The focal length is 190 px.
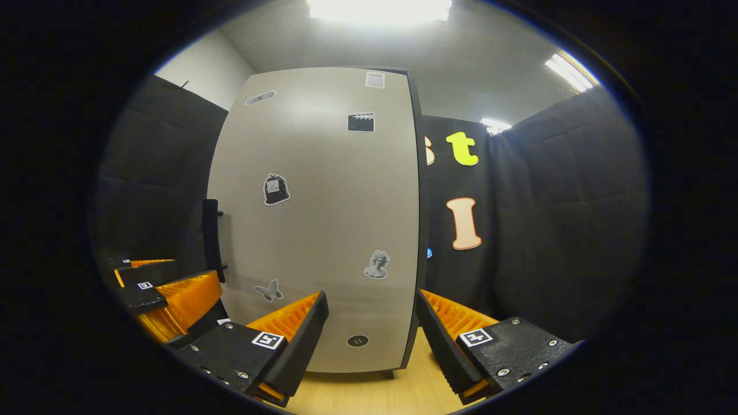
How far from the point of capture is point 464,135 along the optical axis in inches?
40.66

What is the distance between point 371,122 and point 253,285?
1.121 feet

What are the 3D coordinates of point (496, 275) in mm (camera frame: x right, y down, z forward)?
(681, 389, 764)

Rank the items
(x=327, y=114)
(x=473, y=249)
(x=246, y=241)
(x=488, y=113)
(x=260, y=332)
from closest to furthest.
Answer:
(x=260, y=332)
(x=246, y=241)
(x=327, y=114)
(x=473, y=249)
(x=488, y=113)

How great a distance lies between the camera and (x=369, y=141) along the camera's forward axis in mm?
272

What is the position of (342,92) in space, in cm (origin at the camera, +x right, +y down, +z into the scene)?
(-5.0, -24.5, 26.4)

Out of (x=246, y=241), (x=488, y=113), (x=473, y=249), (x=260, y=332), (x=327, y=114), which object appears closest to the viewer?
(x=260, y=332)

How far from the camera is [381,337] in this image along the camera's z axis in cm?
25.9

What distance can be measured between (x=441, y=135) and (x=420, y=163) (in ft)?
3.21

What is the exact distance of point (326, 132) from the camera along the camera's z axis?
10.08 inches

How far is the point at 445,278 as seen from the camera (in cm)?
79.2

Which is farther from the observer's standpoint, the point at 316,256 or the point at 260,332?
the point at 316,256

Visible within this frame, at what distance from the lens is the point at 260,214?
0.23m

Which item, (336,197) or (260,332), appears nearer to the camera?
(260,332)

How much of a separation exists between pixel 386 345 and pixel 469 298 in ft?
2.37

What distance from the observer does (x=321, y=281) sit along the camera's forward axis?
245 mm

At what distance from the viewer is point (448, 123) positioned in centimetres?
107.4

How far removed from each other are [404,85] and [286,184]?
324mm

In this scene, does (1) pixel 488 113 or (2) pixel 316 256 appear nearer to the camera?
(2) pixel 316 256

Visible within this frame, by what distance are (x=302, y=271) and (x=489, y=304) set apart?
102.4cm

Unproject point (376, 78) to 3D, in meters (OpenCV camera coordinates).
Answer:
(0.014, -0.309, 0.282)

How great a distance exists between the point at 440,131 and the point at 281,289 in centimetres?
126.8

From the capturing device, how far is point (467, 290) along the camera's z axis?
2.511ft
